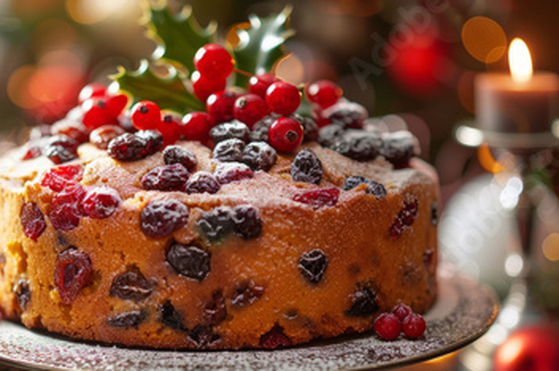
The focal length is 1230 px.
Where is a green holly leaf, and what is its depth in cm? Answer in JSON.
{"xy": [158, 87], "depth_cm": 62.3}
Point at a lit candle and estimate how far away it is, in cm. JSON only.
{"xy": [516, 95], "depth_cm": 69.5}
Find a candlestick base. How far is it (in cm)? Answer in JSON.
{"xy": [526, 227], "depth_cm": 71.9}
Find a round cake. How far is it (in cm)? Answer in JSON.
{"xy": [212, 221], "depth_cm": 54.7}
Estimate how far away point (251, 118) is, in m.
0.59
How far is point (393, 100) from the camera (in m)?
0.94
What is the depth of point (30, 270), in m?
0.59
